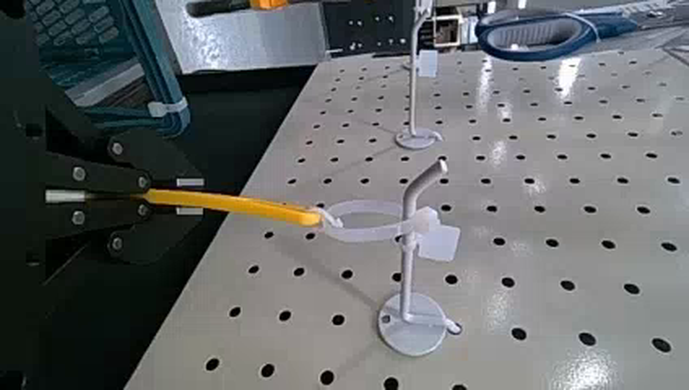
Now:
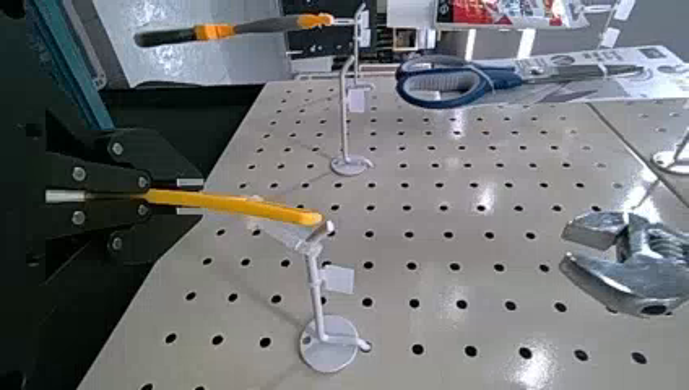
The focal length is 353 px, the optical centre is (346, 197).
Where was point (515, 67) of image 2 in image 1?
[623, 13]
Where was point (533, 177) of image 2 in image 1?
[636, 148]
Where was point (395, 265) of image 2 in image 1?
[480, 240]
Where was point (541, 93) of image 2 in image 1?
[661, 38]
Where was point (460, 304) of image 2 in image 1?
[566, 285]
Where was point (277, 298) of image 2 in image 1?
[348, 273]
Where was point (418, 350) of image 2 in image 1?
[519, 335]
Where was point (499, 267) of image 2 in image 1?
[608, 244]
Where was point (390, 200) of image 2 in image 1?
[466, 173]
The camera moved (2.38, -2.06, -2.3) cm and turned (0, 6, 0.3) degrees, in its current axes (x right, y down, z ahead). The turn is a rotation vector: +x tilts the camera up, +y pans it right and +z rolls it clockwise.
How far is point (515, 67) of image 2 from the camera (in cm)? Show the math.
Same point in image 1: (623, 13)
Lens distortion: small
Corrected for the turn = (623, 13) rotated by (0, -6, -0.3) degrees = (567, 25)
Parallax in x = 567 − 515 = 52 px
Pixels from centre = 567 − 346 = 221 px
Depth = (focal length × move right − pixels from centre × move ahead) ÷ parallax = (353 × 2.38 − 221 × (-2.3)) ÷ 52 = (840.14 − (-508.3)) ÷ 52 = 1348.44 ÷ 52 = 25.9 cm
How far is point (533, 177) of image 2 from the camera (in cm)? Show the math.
Same point in image 1: (636, 148)
Lens distortion: small
Corrected for the turn = (636, 148) rotated by (0, -6, -0.3) degrees = (579, 150)
Parallax in x = 579 − 533 = 46 px
Pixels from centre = 579 − 346 = 233 px
Depth = (focal length × move right − pixels from centre × move ahead) ÷ parallax = (353 × 2.38 − 233 × (-2.3)) ÷ 46 = (840.14 − (-535.9)) ÷ 46 = 1376.04 ÷ 46 = 29.9 cm
